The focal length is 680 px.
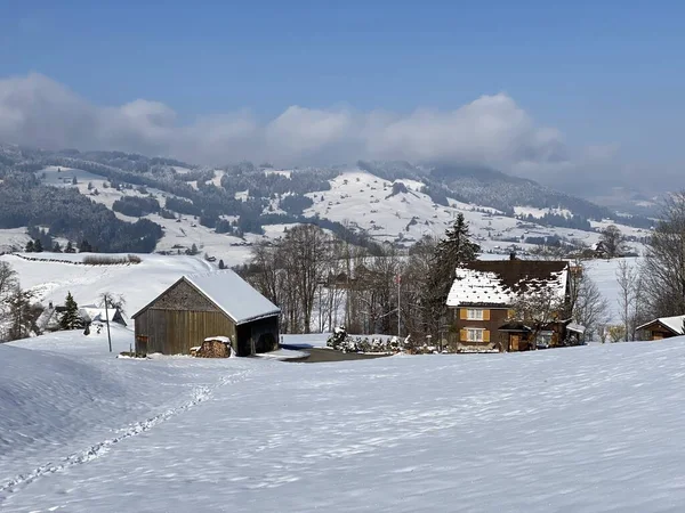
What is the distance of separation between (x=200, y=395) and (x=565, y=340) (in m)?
36.5

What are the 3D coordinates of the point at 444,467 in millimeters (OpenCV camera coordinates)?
(1964, 4070, 13070)

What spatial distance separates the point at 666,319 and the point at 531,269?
12.0 m

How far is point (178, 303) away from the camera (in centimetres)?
5206

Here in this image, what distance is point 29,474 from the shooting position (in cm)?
1593

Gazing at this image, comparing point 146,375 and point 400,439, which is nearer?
point 400,439

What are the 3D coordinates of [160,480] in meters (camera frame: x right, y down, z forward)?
(-4.04, 4.98, 15.10)

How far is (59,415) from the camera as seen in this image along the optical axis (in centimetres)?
2283

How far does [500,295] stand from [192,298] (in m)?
25.5

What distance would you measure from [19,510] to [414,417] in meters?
10.6

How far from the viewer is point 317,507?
1157cm

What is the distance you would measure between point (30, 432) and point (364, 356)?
3435 cm

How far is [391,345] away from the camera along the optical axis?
55.1 meters

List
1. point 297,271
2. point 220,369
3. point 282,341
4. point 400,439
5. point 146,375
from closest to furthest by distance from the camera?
point 400,439, point 146,375, point 220,369, point 282,341, point 297,271

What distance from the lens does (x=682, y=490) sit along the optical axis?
28.2 ft

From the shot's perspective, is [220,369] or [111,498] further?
[220,369]

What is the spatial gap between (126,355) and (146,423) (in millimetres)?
29337

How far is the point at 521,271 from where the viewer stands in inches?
2347

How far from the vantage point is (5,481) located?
15.3m

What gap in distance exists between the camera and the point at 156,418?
77.1 ft

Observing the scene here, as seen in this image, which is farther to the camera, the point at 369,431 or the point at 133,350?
the point at 133,350

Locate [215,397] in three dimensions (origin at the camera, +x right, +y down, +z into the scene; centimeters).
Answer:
(-529, 586, 2828)

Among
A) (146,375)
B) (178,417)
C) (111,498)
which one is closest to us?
(111,498)
